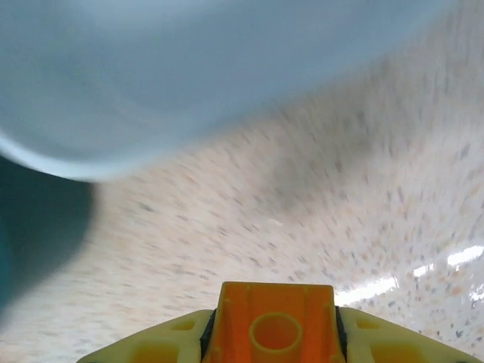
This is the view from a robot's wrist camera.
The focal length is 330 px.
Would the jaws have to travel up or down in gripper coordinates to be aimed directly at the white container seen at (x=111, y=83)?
For pointing at the white container seen at (x=111, y=83), the required vertical shift in the tool frame is up.

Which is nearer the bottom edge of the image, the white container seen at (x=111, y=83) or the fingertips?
The fingertips are nearer the bottom of the image than the white container seen at (x=111, y=83).

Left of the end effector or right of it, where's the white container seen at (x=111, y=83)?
For alignment with the white container seen at (x=111, y=83), the direction of travel is left.

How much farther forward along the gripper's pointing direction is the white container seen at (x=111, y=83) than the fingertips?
The along-axis distance from the fingertips to the white container seen at (x=111, y=83) works out to 9.1 cm.

